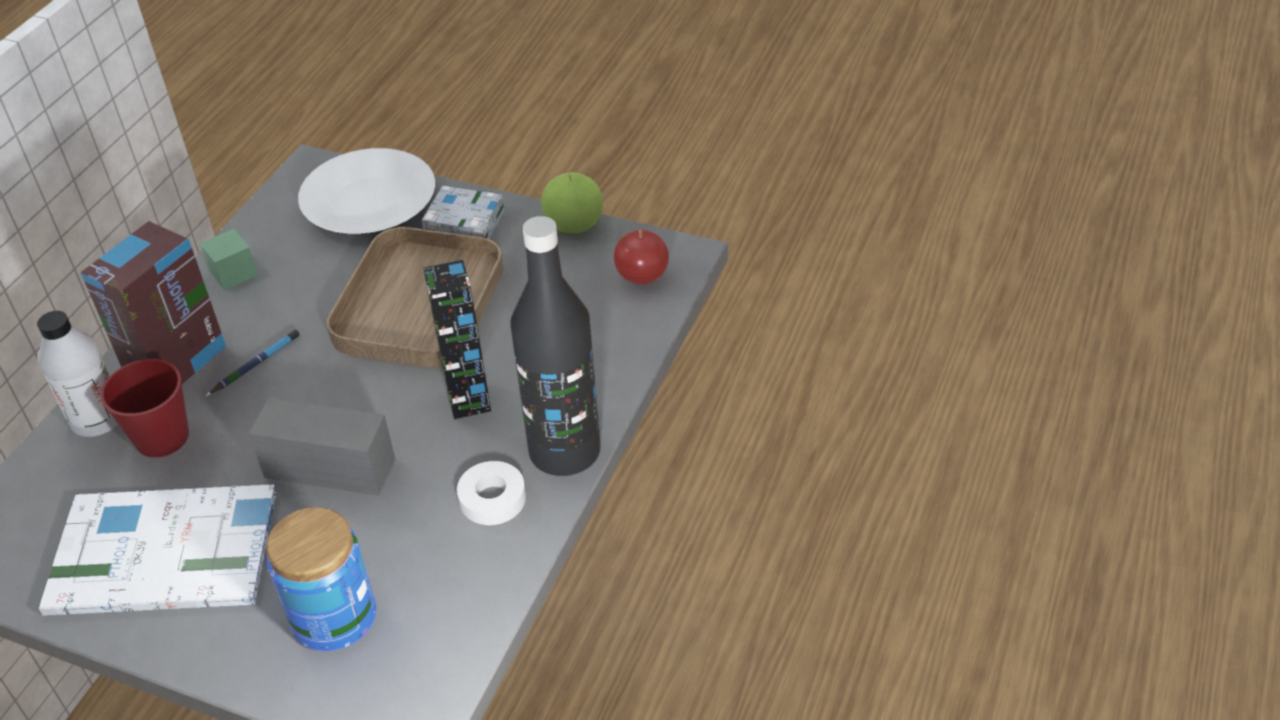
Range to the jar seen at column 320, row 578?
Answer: 1.2 meters.
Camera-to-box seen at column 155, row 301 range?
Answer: 1.5 meters.
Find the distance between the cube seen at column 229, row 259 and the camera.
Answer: 1.6 meters.
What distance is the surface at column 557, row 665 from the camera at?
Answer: 2.1 meters.
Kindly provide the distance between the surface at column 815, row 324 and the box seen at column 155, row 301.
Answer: 1.4 meters.
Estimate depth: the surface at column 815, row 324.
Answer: 2.6 meters.
